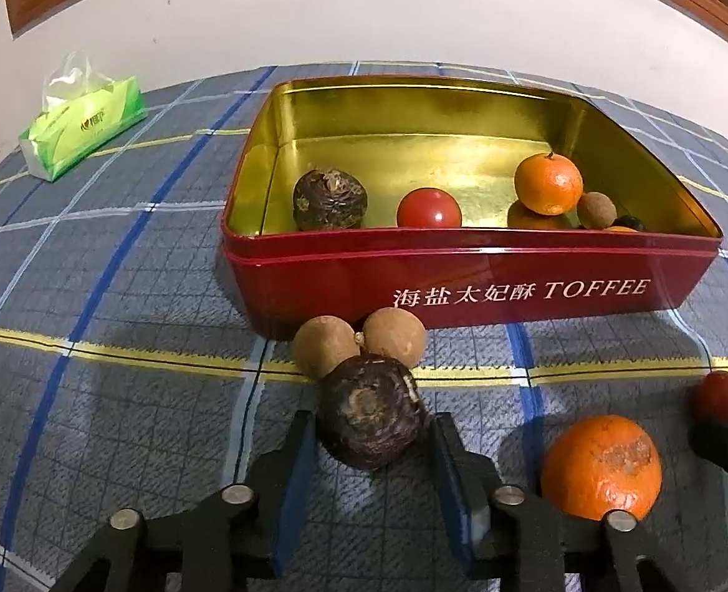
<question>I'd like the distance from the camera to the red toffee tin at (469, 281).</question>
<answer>5.3 inches.</answer>
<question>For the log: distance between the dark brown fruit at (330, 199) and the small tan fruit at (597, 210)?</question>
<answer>5.8 inches.</answer>
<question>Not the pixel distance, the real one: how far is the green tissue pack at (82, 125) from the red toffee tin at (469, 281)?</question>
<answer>15.2 inches.</answer>
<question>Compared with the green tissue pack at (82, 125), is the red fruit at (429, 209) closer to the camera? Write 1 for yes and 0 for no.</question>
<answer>1</answer>
